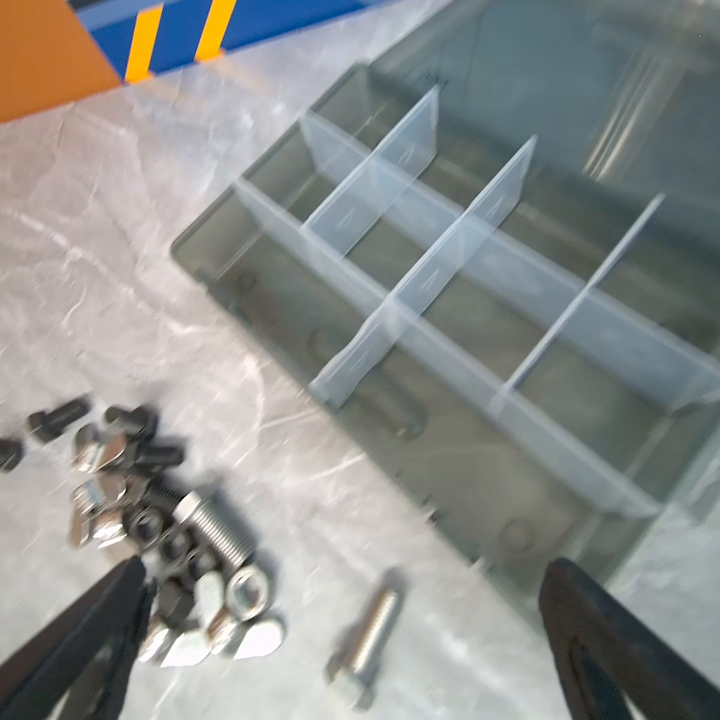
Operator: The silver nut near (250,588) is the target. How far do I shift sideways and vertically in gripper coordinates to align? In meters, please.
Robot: Left: 0.051 m, then down: 0.129 m.
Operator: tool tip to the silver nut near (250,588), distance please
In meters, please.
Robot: Roughly 0.164 m.
